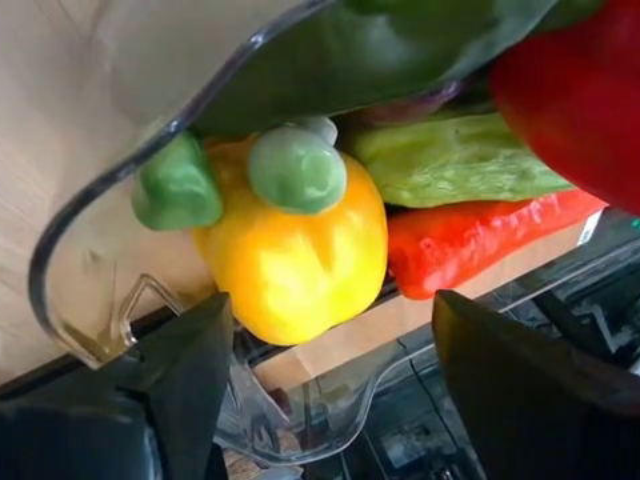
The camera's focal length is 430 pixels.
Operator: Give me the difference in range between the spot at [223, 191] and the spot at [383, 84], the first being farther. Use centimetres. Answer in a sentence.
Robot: The distance from the camera to the spot at [223, 191] exceeds that to the spot at [383, 84] by 3.9 centimeters.
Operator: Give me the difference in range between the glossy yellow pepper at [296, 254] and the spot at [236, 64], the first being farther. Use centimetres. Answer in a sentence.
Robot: The distance from the camera to the glossy yellow pepper at [296, 254] exceeds that to the spot at [236, 64] by 5.1 centimeters.
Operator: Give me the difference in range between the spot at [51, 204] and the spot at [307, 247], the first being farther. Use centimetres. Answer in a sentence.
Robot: The distance from the camera to the spot at [51, 204] exceeds that to the spot at [307, 247] by 3.0 centimeters.
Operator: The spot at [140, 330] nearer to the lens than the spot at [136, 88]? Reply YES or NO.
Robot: NO.
